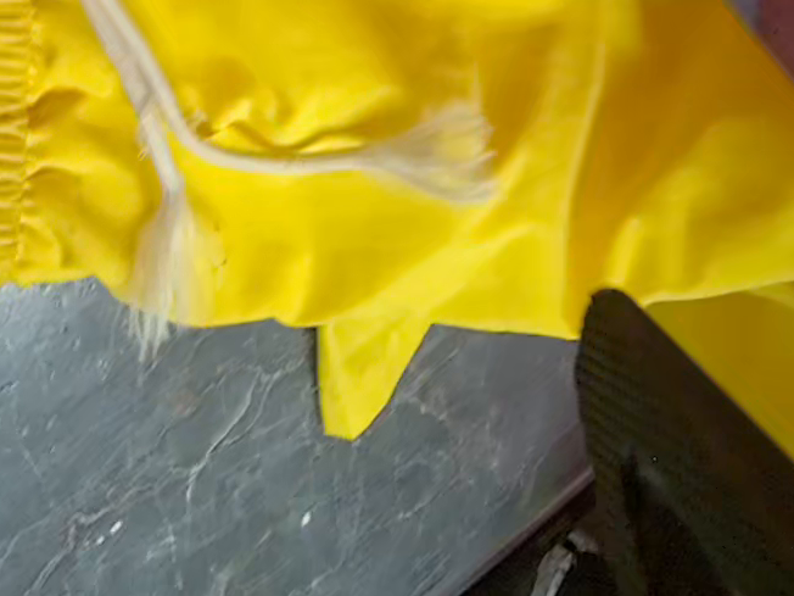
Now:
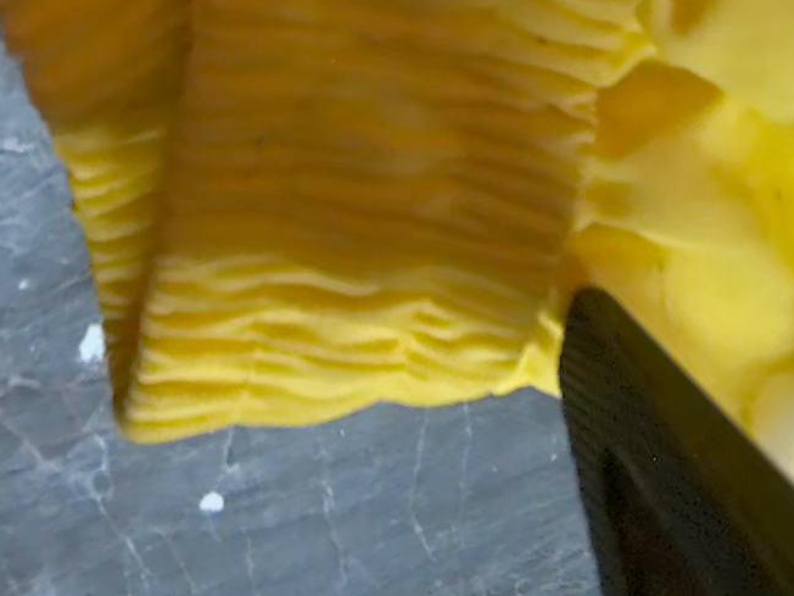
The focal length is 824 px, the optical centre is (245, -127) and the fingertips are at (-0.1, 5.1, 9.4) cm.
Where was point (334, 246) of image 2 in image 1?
out of view
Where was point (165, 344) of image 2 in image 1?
out of view
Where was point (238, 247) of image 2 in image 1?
out of view
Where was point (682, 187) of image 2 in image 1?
[70, 137]
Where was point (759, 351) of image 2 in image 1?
[129, 214]
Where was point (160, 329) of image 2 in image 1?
out of view
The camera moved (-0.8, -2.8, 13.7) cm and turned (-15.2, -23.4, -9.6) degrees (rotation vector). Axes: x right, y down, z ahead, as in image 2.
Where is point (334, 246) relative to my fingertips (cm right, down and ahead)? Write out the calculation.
Same point in image 1: out of view, so can't triangulate
Depth by eye ≈ 8.4 cm
Right of the camera ≈ 0.9 cm
Down from the camera ≈ 3.5 cm
From the fingertips = (right, down, depth) - fingertips = (0.9, 3.5, 8.4) - (-0.1, 5.1, 9.4) = (1.0, -1.6, -1.0) cm
If I closed now, would that point be between the fingertips? no
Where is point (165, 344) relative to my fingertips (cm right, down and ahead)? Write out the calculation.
Same point in image 1: out of view, so can't triangulate
Depth by eye ≈ 8.8 cm
Right of the camera ≈ -0.9 cm
Down from the camera ≈ 4.7 cm
From the fingertips = (right, down, depth) - fingertips = (-0.9, 4.7, 8.8) - (-0.1, 5.1, 9.4) = (-0.8, -0.4, -0.6) cm
If I closed now, would that point be between the fingertips? yes
